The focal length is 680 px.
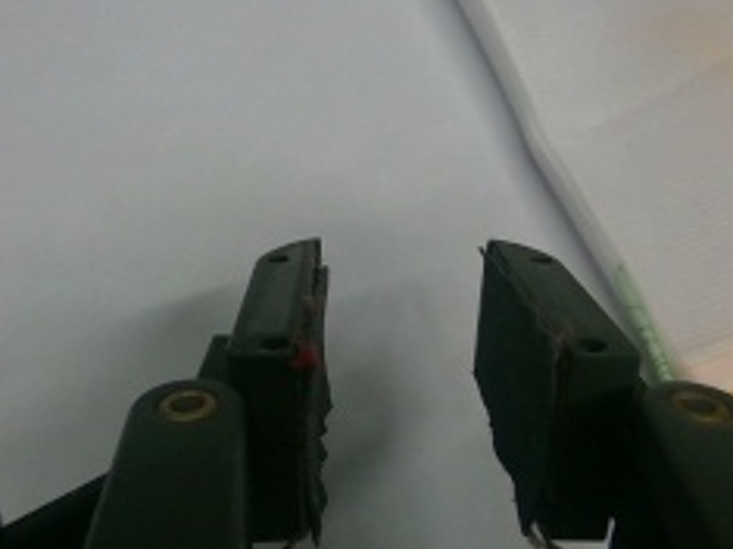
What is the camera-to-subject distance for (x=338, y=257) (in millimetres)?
141

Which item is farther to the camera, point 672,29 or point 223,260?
point 672,29

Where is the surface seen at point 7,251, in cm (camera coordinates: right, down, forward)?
(-7.1, -0.5, 13.1)

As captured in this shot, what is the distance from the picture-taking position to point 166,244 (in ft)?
0.45

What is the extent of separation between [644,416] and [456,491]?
6.2 centimetres

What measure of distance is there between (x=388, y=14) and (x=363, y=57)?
1.6cm

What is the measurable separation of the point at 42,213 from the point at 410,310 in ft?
0.25

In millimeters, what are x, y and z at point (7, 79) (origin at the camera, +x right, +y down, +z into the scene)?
(-80, -43, 147)

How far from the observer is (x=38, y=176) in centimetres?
13.8

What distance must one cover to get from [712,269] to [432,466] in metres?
0.08

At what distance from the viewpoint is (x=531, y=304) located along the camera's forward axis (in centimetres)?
8.5

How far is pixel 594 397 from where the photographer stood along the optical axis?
74 mm

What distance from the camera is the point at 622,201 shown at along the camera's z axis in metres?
0.16

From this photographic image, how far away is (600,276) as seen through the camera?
0.15 meters

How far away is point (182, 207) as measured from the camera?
140 millimetres

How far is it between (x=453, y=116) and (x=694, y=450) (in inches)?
4.38

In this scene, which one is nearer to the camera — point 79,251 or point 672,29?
point 79,251

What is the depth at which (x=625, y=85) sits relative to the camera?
0.17m

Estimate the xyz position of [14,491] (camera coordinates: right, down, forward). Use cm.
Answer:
(-6.1, 3.7, 11.4)

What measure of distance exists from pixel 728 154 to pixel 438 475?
110 mm
